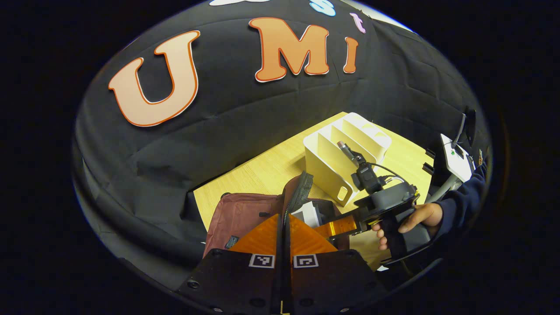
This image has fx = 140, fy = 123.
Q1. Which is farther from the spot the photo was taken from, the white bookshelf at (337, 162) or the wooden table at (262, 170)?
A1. the wooden table

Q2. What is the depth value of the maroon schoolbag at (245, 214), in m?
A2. roughly 0.362 m

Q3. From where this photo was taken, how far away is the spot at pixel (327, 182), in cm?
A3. roughly 45.1 cm

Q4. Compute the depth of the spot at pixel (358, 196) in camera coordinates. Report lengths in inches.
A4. roughly 17.6 in

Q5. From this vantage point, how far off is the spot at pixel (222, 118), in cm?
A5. roughly 41.3 cm

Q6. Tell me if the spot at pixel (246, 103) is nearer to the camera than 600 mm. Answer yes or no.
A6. yes

